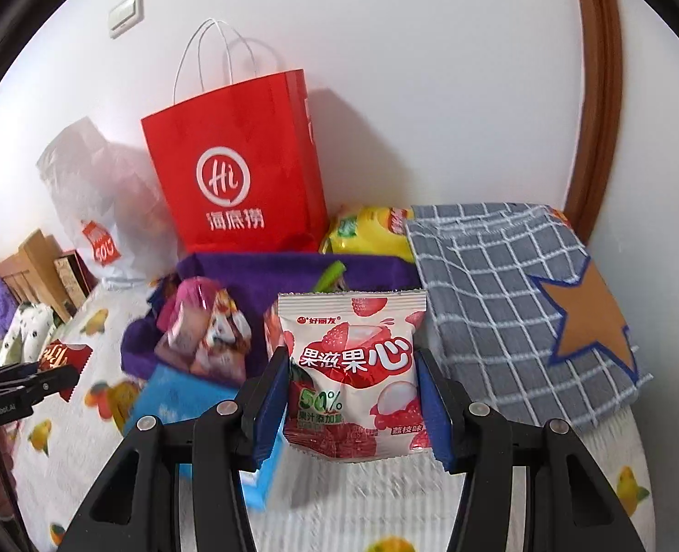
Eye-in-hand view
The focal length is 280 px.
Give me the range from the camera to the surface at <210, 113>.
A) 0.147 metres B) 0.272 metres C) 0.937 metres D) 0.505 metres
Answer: B
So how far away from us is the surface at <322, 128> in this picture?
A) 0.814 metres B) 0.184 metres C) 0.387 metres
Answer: C
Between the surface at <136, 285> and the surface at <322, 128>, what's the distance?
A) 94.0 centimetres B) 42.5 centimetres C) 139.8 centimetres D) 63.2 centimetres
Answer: B
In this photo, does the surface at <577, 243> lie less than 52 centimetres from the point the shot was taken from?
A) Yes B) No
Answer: A
